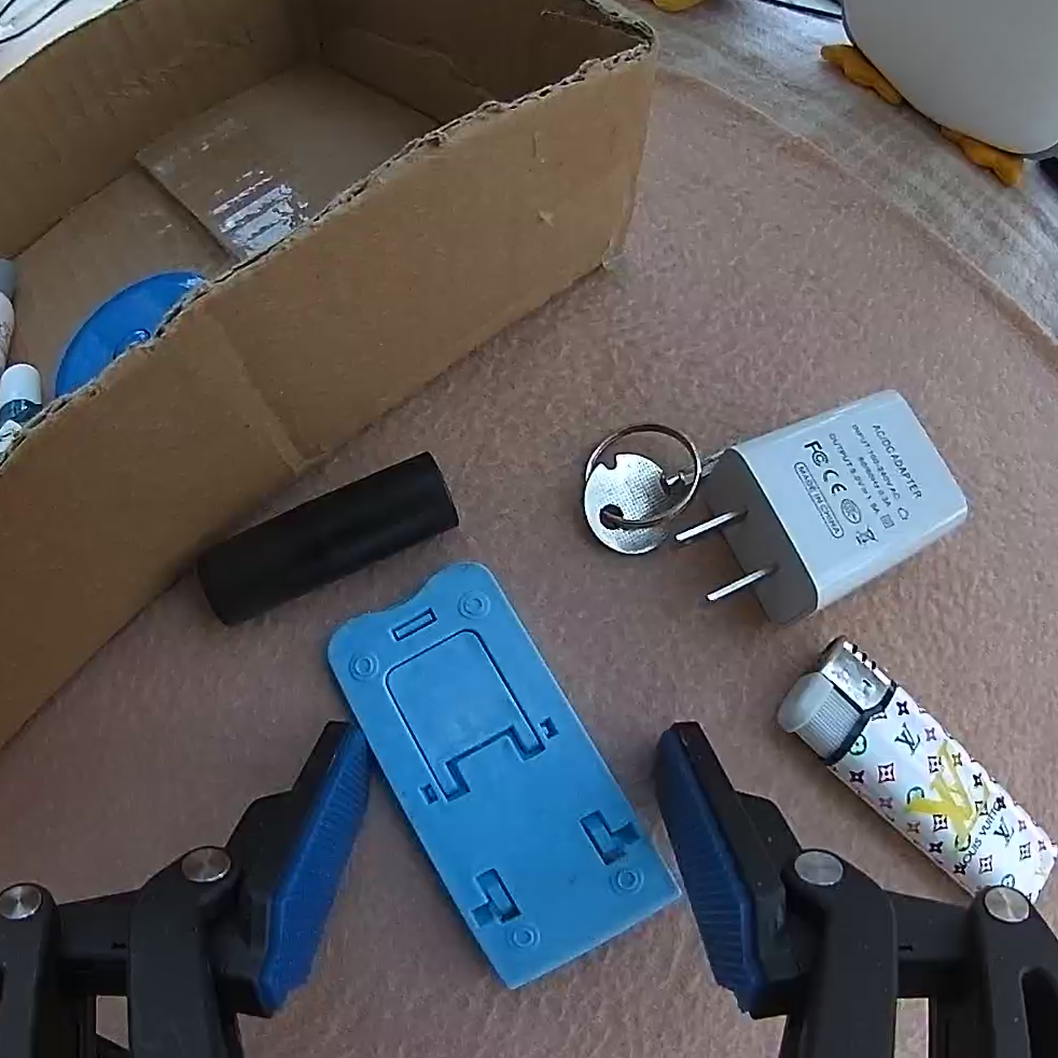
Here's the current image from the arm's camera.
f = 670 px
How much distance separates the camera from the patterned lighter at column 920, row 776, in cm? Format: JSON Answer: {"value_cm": 11.1}
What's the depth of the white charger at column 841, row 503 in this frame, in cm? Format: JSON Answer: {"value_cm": 11.5}
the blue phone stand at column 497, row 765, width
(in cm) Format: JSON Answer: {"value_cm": 3.7}
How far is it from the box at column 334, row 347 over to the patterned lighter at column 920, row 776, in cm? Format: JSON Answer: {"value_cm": 13.8}
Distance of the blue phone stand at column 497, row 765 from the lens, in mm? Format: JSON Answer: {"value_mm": 118}
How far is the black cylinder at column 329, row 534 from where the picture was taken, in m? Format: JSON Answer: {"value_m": 0.124}
